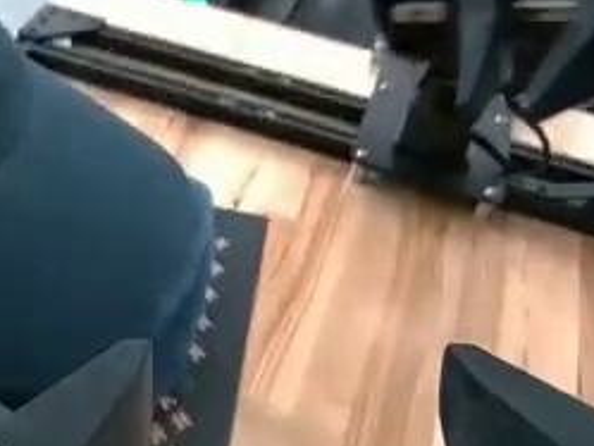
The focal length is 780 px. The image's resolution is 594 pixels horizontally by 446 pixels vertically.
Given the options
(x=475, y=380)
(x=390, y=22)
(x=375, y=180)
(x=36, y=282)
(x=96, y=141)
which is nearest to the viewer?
(x=475, y=380)

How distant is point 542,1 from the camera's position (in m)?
0.386

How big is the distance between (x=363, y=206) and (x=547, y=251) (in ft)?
0.495

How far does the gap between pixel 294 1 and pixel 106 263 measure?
7.641 ft

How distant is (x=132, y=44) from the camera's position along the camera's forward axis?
726 millimetres

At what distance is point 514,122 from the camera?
0.716 m

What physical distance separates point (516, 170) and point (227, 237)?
38.4 cm

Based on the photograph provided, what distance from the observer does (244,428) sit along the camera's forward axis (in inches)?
18.40

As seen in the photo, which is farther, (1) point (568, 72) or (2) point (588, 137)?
(2) point (588, 137)

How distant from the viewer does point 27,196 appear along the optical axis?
0.276m

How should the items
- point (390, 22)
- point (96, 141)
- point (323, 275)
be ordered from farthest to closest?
point (323, 275)
point (390, 22)
point (96, 141)

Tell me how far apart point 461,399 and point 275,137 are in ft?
1.943

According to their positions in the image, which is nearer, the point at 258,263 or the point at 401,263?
the point at 258,263

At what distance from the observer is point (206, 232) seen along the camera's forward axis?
12.23 inches

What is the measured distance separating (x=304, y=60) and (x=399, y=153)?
16.7 cm

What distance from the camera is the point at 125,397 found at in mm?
83

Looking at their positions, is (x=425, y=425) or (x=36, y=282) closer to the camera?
(x=36, y=282)

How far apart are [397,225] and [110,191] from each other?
0.367 metres

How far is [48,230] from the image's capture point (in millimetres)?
272

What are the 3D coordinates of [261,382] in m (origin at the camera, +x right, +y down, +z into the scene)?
(-0.024, 0.103, 0.494)

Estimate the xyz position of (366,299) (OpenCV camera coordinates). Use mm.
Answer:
(49, 55, 563)

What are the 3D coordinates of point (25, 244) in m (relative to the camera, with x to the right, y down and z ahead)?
(-0.096, 0.008, 0.266)

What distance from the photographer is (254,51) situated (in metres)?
0.768
